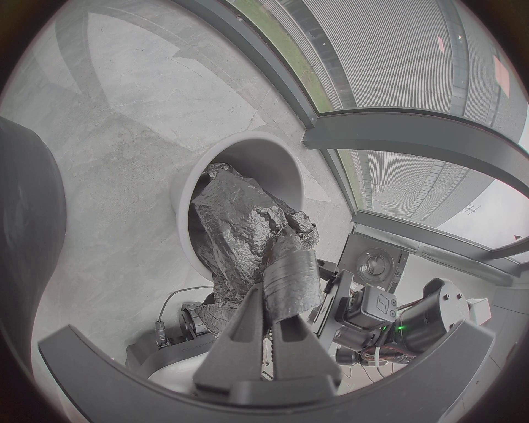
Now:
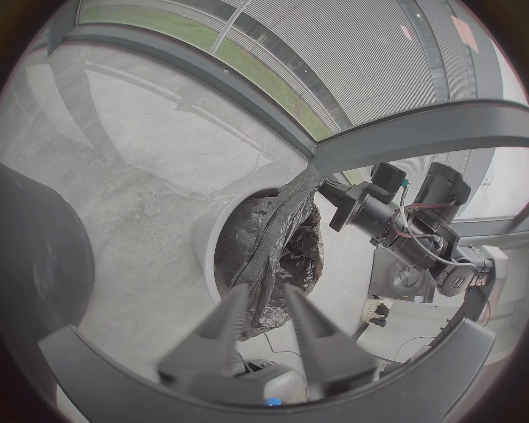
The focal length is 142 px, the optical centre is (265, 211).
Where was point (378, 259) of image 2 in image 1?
[350, 243]
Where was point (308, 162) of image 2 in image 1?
[306, 132]
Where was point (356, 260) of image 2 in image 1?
[330, 239]
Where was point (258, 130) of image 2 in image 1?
[260, 86]
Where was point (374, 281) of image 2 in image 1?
[343, 262]
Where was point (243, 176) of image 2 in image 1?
[235, 130]
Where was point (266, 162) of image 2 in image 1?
[261, 122]
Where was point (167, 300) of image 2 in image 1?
[139, 252]
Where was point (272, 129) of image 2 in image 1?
[275, 88]
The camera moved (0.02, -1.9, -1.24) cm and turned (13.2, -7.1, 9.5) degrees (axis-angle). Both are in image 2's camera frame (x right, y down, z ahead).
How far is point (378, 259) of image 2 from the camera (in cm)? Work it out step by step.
Match in image 1: (350, 243)
Lens distortion: too large to triangulate
Depth by eye ≈ 150.9 cm
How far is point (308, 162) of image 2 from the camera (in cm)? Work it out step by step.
Match in image 1: (306, 132)
Lens distortion: too large to triangulate
Depth by eye ≈ 65.8 cm
